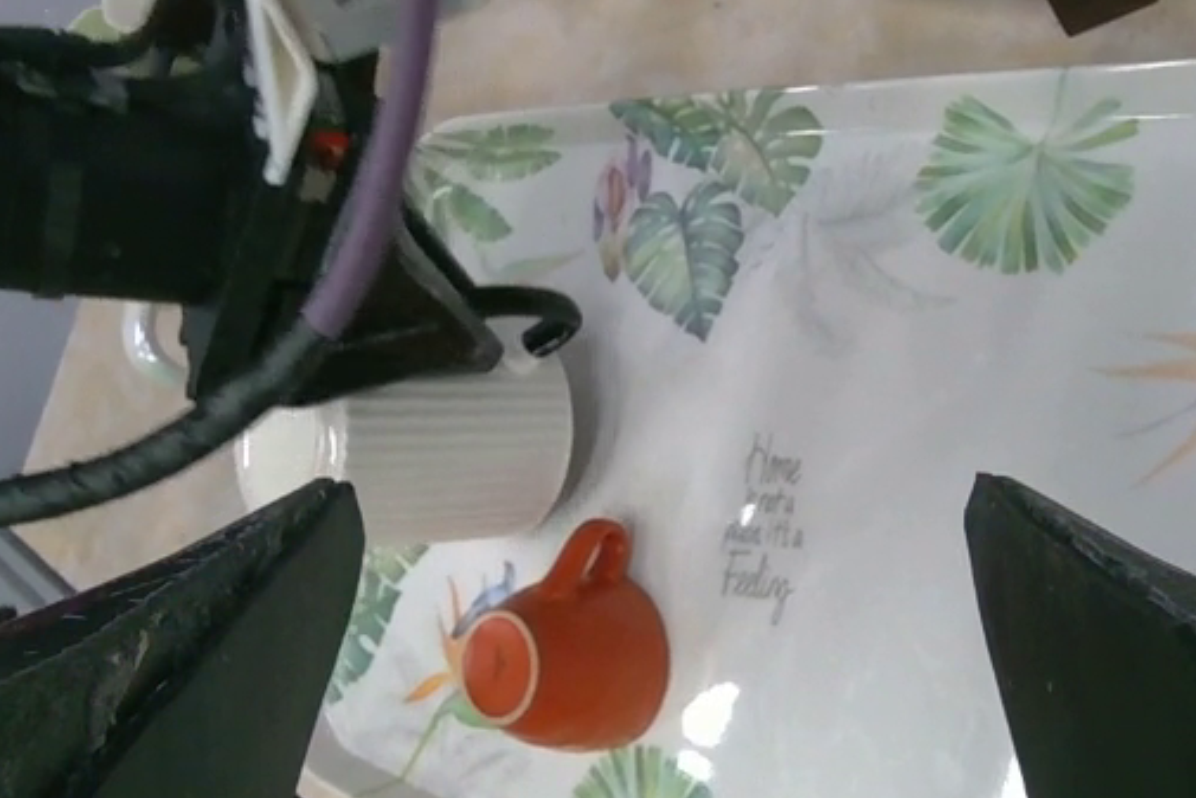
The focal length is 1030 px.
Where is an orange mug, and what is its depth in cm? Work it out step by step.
Position in the image: (567, 647)
Edges: (502, 728), (647, 596)
Apparent size = √((647 − 502)² + (728 − 596)²) = 196 px
Physical size ≈ 6.9 cm
Distance = focal length × physical size / apparent size = 1030 × 6.9 / 196 = 36.3 cm
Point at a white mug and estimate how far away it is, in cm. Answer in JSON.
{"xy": [448, 446], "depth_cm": 34.8}
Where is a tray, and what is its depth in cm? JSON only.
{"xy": [1173, 290], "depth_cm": 30.4}
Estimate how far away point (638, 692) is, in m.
0.360
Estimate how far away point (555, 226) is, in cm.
45.1
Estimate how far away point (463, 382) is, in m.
0.352
